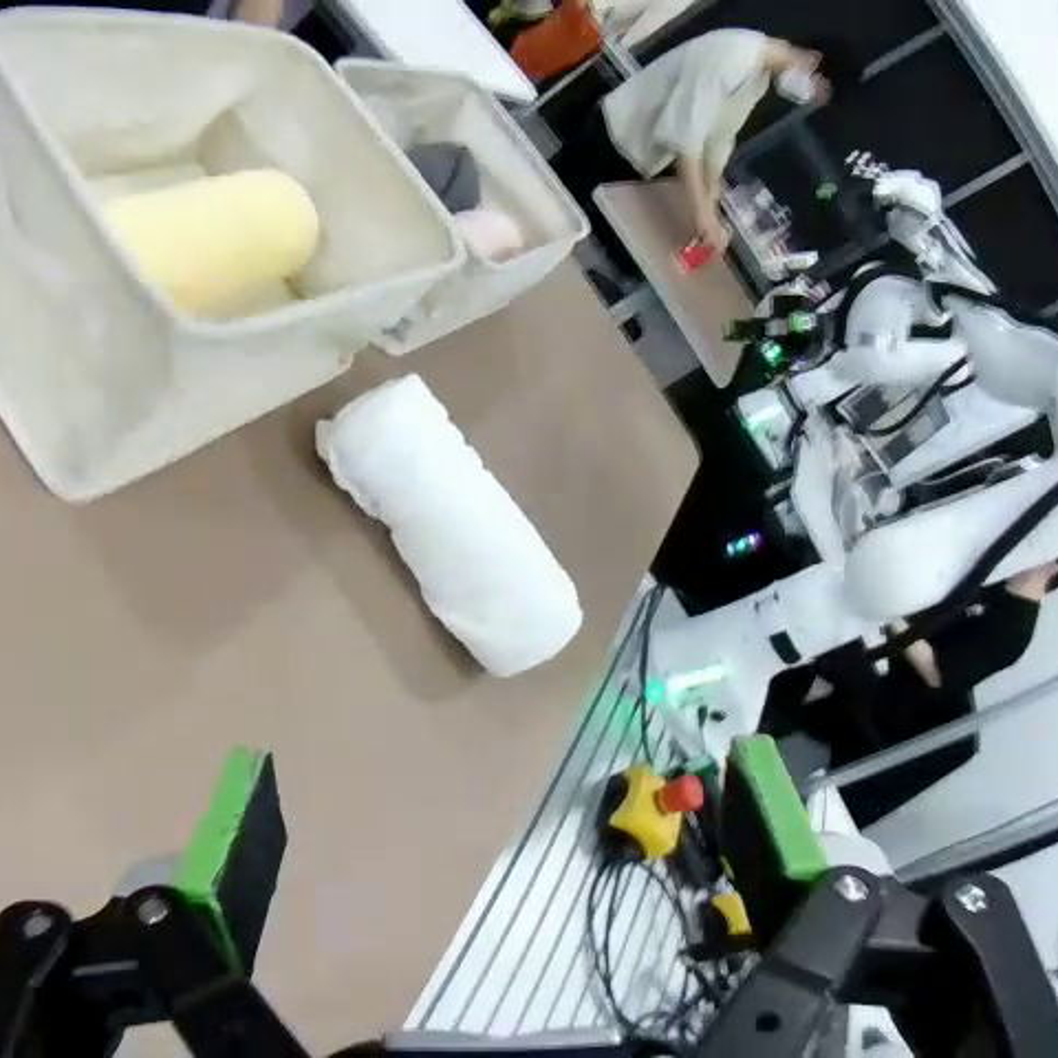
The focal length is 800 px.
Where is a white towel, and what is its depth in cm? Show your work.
Pixel: (488, 574)
Edges: (357, 399), (548, 657)
Span in the image = sqrt((548 - 357)**2 + (657 - 399)**2) = 321 px
Physical span ~ 20.4 cm
Depth = focal length * physical span / span in the image = 800 * 20.4 / 321 = 50.8 cm
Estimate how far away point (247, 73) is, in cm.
46.9
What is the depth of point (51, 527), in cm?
34.7
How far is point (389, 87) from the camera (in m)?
0.638
